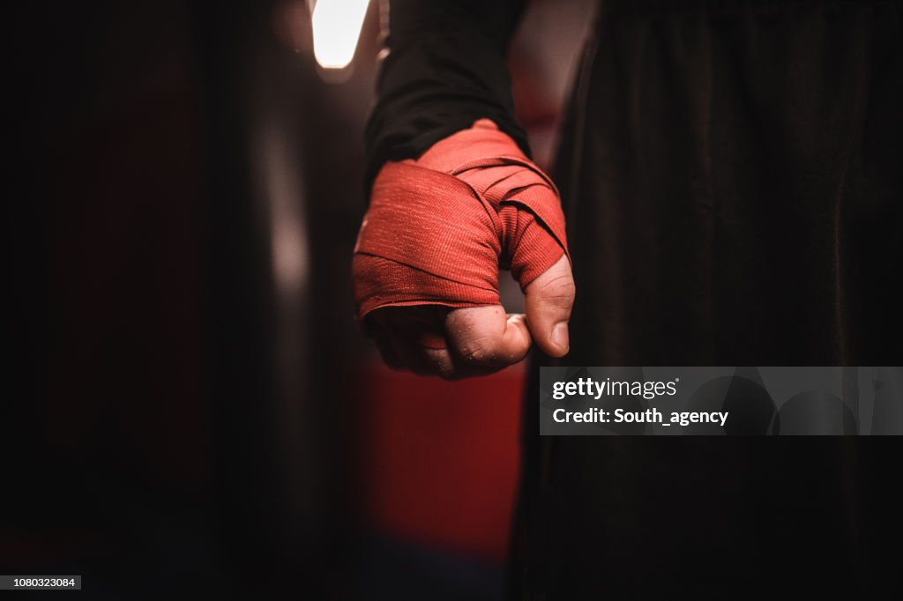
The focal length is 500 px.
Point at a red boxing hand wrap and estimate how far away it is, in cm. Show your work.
Pixel: (456, 224)
Edges: (354, 276), (548, 179)
Apparent size = √((548 − 354)² + (276 − 179)²) = 217 px
Physical size ≈ 11.0 cm
Depth = focal length × physical size / apparent size = 500 × 11.0 / 217 = 25.3 cm
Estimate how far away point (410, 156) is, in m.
0.276
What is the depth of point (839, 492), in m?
0.284
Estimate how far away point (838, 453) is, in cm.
28.7
